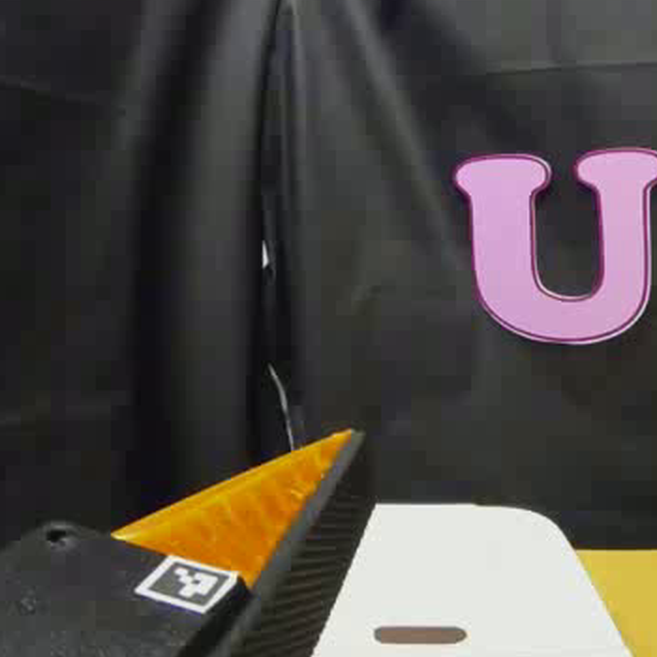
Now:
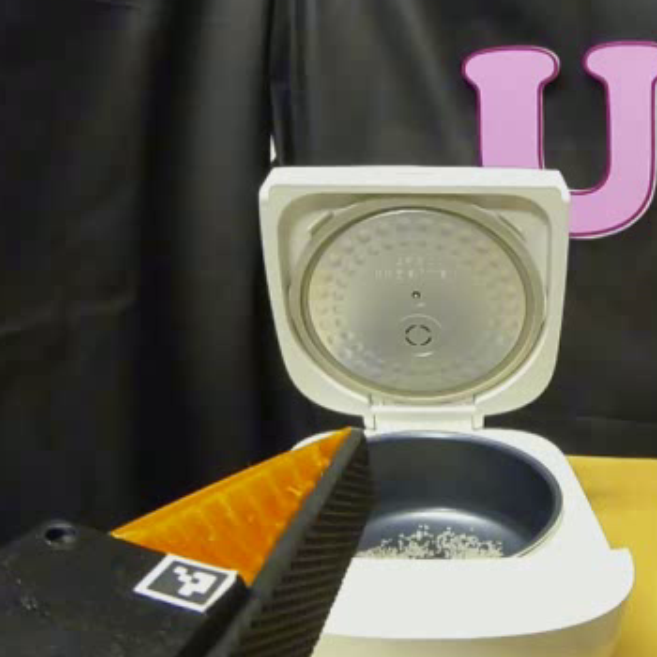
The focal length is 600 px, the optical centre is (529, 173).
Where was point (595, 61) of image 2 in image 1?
[587, 169]
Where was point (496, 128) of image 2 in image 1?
[489, 238]
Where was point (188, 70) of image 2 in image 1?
[180, 171]
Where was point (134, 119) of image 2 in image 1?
[126, 220]
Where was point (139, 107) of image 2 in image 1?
[131, 209]
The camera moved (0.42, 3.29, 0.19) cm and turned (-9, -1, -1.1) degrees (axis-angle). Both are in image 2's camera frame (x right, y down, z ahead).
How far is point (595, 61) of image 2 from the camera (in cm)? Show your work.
Match in image 1: (587, 169)
Lens distortion: too large to triangulate
Depth by eye ~ 76.8 cm
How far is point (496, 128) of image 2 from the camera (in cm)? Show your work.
Match in image 1: (489, 238)
Lens distortion: too large to triangulate
Depth by eye ~ 82.0 cm
